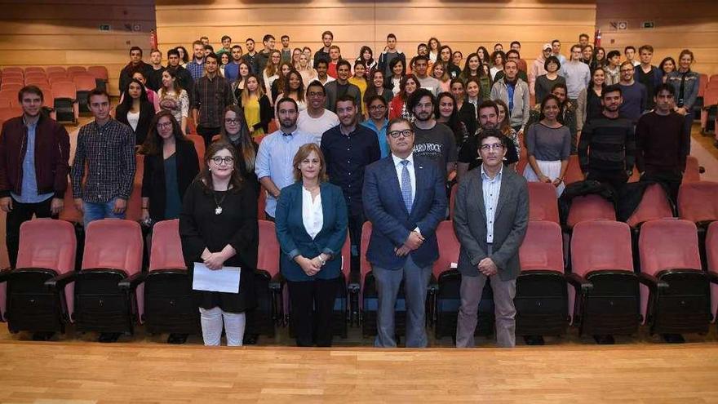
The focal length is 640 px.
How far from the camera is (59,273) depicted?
4203 millimetres

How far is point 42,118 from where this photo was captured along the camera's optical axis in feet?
15.1

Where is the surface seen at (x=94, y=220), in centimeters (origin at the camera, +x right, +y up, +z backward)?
(-180, -13, -434)

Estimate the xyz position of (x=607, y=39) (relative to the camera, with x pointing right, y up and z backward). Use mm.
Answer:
(4700, 3071, -12086)

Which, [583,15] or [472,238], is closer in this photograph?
[472,238]

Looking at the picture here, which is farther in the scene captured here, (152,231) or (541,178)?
(541,178)

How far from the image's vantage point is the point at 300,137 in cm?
435

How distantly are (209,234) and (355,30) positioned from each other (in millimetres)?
8830

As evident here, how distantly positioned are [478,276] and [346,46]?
8.63 metres

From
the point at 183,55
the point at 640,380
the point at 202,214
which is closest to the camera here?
the point at 640,380

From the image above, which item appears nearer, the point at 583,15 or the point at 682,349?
the point at 682,349

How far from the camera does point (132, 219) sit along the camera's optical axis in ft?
16.2

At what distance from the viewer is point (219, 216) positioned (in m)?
3.31

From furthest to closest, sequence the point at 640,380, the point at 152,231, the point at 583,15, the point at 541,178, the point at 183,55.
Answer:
the point at 583,15, the point at 183,55, the point at 541,178, the point at 152,231, the point at 640,380

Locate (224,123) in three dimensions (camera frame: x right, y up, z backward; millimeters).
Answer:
(-909, 531, -4328)

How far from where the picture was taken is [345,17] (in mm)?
11445

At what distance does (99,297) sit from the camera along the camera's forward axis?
393 centimetres

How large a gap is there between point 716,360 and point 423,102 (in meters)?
2.40

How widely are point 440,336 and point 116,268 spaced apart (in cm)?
206

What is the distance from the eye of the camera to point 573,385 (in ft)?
9.10

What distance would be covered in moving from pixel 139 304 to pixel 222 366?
1322 mm

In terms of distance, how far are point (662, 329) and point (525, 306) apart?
86 centimetres

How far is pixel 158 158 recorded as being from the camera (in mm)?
4336
